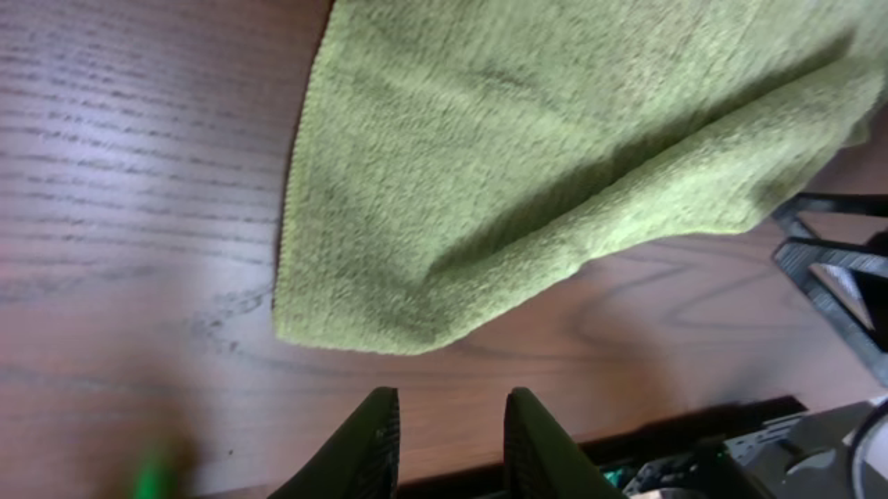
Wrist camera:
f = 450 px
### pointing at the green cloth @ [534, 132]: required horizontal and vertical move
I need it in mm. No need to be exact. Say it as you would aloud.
Right by thirty-eight millimetres and up by thirty-two millimetres

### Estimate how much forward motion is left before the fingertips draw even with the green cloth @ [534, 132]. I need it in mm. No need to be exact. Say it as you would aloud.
One hundred twenty-six millimetres

